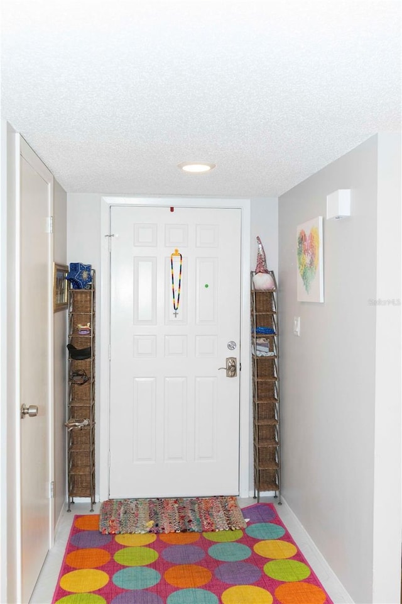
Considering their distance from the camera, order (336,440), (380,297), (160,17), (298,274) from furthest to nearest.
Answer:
(298,274) > (336,440) > (380,297) > (160,17)

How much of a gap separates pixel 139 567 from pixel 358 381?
5.39ft

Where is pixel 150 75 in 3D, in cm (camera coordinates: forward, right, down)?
(178, -16, -73)

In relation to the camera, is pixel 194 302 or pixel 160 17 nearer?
pixel 160 17

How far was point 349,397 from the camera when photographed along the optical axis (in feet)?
9.04

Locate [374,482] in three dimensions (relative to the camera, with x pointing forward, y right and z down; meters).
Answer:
(2.48, 0.78, 0.82)

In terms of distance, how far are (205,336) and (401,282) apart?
195cm

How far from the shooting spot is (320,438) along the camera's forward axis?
320cm

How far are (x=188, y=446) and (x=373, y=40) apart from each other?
3.22 m

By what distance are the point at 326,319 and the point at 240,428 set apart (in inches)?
55.8

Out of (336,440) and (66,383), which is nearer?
(336,440)

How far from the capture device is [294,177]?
3.42m

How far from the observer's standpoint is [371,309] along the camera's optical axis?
8.14ft

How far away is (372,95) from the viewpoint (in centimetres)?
195

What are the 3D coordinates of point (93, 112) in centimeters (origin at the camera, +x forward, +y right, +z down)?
(216, -42, -74)

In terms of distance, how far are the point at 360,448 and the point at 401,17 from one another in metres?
1.89

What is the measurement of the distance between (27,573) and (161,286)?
6.81ft

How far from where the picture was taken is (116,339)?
13.3 feet

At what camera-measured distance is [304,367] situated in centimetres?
352

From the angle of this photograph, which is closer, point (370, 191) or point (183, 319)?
point (370, 191)

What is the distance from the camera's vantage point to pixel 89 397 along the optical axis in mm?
3953

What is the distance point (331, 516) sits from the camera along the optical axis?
9.91 ft

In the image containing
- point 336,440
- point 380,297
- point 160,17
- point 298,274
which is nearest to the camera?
point 160,17
